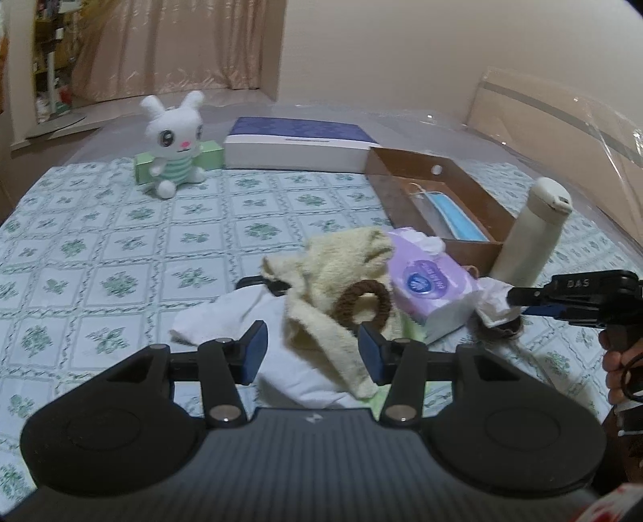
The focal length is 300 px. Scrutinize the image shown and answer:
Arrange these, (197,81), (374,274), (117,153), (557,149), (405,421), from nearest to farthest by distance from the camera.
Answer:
(405,421) → (374,274) → (117,153) → (557,149) → (197,81)

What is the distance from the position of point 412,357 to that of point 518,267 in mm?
327

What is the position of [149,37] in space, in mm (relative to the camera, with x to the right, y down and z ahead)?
(-1084, -1438, 1362)

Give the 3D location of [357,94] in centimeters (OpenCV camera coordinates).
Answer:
(22.0, -81.5, 135.8)

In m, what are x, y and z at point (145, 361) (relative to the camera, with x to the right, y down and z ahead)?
(-0.053, 0.033, 0.079)

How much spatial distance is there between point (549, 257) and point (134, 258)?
1.787ft

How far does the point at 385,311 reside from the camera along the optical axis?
25.1 centimetres

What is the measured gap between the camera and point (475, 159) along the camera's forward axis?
943mm

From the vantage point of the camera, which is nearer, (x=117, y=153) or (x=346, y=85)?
(x=117, y=153)

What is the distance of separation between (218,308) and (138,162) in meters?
0.413

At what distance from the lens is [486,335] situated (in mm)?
309

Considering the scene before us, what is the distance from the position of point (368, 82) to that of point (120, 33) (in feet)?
5.529

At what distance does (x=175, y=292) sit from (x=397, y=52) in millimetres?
1561

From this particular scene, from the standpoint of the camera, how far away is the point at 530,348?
0.958 ft

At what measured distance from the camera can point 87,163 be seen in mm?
575

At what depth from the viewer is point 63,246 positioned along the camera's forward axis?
0.340 meters

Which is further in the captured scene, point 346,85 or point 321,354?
point 346,85

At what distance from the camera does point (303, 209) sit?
50.1 cm

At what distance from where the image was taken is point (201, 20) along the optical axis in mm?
1424

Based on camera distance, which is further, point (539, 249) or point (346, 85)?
point (346, 85)

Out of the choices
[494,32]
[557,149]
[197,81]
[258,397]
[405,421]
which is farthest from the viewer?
[197,81]

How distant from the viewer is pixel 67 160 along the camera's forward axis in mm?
583

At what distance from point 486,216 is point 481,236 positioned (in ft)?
0.210
